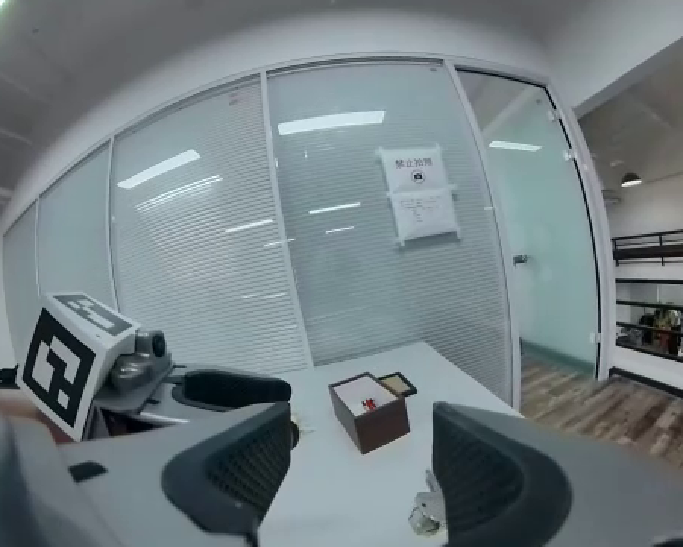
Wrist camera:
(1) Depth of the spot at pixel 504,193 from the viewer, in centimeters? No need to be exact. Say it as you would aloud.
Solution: One hundred eighty-three centimetres.
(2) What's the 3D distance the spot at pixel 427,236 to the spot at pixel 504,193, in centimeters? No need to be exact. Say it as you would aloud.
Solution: One hundred forty-six centimetres.
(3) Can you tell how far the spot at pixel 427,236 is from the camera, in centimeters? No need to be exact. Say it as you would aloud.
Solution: One hundred seven centimetres.
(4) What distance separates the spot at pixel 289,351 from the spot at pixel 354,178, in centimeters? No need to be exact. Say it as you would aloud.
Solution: Eighty-nine centimetres.
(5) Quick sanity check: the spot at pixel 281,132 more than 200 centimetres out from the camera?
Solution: No.
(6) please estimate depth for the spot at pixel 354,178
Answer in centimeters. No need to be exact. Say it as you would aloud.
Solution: One hundred eight centimetres.
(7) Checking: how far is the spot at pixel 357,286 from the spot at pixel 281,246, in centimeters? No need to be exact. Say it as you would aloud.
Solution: Forty centimetres.
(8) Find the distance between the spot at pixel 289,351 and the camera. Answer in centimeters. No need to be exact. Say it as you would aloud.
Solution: One hundred five centimetres.
